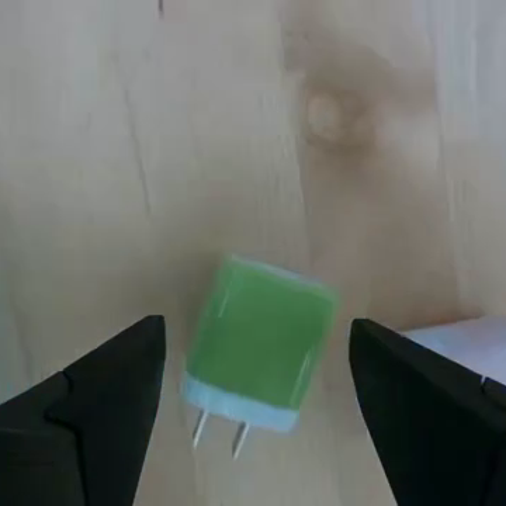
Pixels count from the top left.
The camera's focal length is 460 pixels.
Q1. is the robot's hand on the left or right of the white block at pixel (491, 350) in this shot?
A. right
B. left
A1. B. left

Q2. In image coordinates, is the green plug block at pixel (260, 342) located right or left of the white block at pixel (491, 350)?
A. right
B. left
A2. B. left

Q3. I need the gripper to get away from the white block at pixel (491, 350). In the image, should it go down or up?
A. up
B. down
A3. A. up

